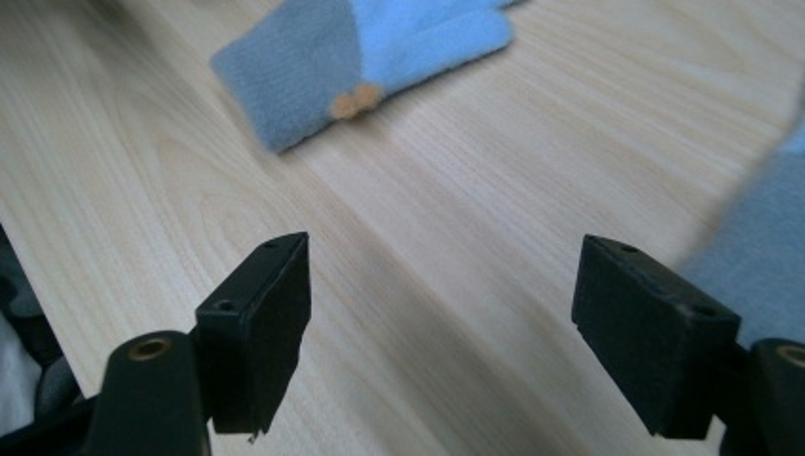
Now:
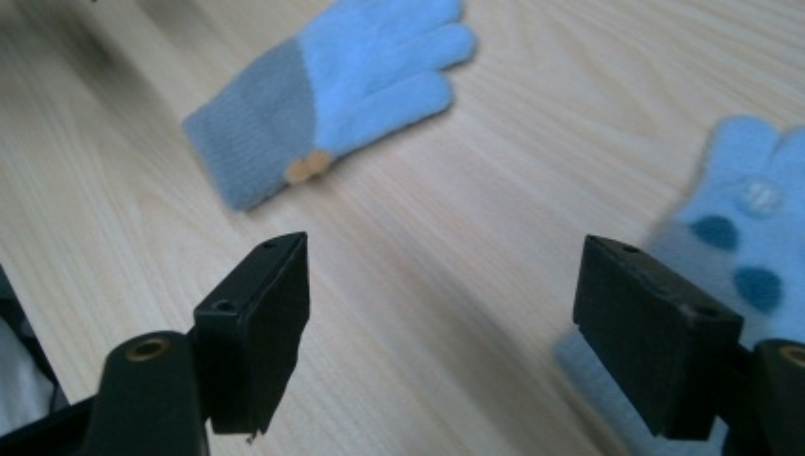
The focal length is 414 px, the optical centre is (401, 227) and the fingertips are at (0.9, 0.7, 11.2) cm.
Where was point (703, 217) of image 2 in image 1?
out of view
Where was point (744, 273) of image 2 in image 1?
out of view
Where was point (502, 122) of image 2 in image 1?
[568, 60]
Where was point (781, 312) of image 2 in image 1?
out of view
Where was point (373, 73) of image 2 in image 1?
[424, 9]
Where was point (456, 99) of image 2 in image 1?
[515, 38]
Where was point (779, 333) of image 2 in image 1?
out of view
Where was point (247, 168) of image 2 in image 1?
[286, 101]
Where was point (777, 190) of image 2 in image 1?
out of view
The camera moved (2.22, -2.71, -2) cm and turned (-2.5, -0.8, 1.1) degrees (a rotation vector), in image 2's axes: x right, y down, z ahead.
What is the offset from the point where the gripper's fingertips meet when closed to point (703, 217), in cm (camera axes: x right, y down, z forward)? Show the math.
In image 1: out of view, so can't triangulate
Depth ≈ 13.6 cm
Right of the camera = (x − centre x) × depth / focal length = (703 − 401) × 13.6 / 414 = 9.9 cm
Down from the camera = (y − centre y) × depth / focal length = (217 − 227) × 13.6 / 414 = -0.3 cm
Offset = (right, down, depth) − fingertips = (9.9, -0.3, 13.6) − (0.9, 0.7, 11.2) = (9.0, -1.0, 2.4) cm
Between the fingers? no
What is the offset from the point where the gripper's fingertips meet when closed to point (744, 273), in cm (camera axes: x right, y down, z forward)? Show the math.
In image 1: out of view, so can't triangulate
Depth ≈ 12.7 cm
Right of the camera = (x − centre x) × depth / focal length = (744 − 401) × 12.7 / 414 = 10.5 cm
Down from the camera = (y − centre y) × depth / focal length = (273 − 227) × 12.7 / 414 = 1.4 cm
Offset = (right, down, depth) − fingertips = (10.5, 1.4, 12.7) − (0.9, 0.7, 11.2) = (9.6, 0.7, 1.5) cm
Between the fingers? no
